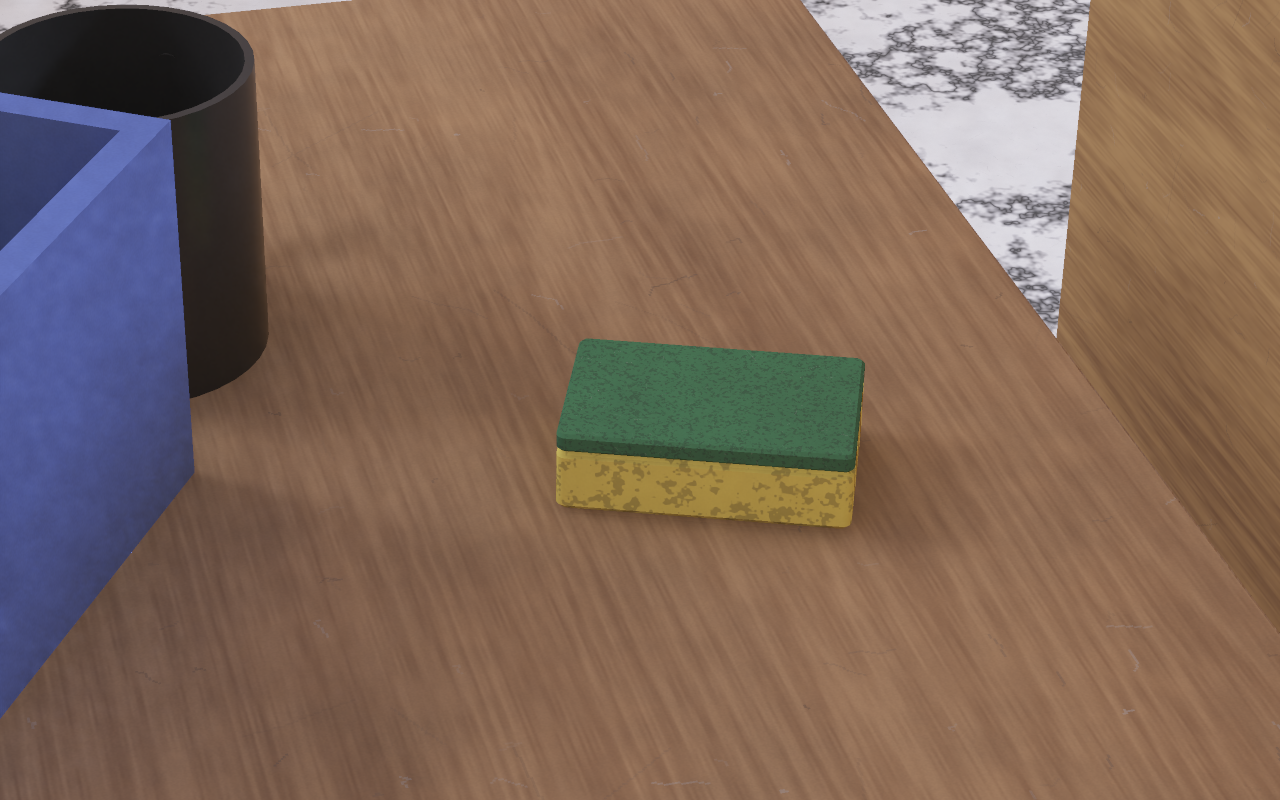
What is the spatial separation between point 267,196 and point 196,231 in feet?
0.47

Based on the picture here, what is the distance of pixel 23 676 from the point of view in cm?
86.9

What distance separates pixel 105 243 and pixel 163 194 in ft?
0.12

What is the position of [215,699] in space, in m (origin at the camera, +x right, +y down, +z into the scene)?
(-0.117, 0.082, 0.868)

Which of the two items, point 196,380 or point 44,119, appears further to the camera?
point 196,380

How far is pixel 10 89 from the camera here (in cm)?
100.4

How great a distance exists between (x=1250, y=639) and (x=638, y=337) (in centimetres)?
23.9

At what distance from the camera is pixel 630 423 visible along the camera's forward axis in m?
0.94

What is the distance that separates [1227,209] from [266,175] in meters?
0.39

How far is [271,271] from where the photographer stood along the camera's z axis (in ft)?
3.51

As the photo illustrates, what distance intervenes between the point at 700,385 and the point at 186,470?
0.16 m

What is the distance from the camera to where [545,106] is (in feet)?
3.87

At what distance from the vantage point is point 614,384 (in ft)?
3.15

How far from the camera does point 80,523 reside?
88.8cm

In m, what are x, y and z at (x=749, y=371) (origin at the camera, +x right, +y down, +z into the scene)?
(0.034, -0.009, 0.968)

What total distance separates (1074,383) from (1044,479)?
0.193 ft

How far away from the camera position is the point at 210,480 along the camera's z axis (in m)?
0.96

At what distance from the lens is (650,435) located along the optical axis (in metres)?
0.94

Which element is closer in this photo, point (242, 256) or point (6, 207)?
point (6, 207)

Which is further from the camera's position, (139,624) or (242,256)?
(242,256)

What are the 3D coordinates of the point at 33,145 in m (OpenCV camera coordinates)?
(-0.174, -0.073, 0.906)
